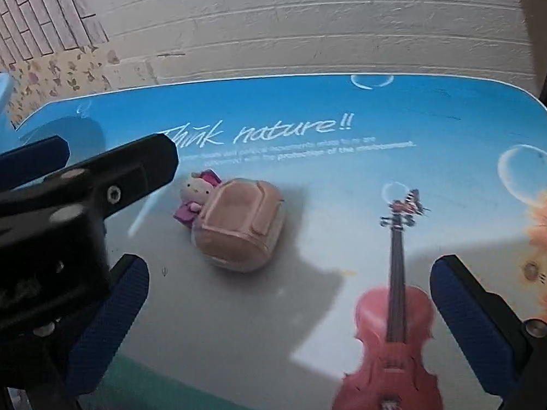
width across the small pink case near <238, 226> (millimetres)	39
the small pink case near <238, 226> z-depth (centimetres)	15
